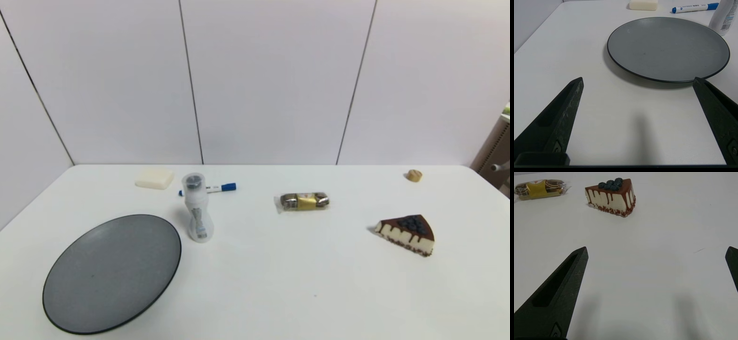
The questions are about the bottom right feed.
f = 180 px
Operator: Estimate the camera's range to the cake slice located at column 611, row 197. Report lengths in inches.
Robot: 12.8 in
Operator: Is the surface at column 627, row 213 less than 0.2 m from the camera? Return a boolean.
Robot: false
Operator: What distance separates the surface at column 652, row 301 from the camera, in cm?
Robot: 20.3 cm
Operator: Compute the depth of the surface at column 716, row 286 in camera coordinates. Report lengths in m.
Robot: 0.204 m
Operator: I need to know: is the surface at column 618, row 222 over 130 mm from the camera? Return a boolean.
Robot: true
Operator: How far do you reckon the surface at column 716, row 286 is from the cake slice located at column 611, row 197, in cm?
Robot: 22.8 cm
